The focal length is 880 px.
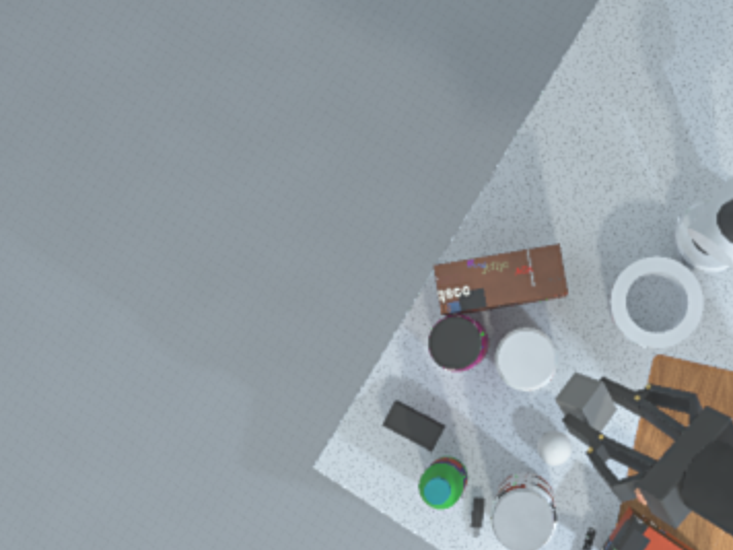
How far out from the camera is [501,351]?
1.018 metres

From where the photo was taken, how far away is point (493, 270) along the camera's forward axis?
104.3 cm

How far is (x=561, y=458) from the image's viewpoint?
1065 millimetres

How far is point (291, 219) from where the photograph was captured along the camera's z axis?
2.029 m

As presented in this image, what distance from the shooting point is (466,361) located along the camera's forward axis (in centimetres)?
102.9

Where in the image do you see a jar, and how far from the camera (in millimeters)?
(524, 513), 988 millimeters

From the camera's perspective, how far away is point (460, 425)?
1.130 m

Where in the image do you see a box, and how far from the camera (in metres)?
[501,281], 1.040 metres

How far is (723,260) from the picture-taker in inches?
37.23
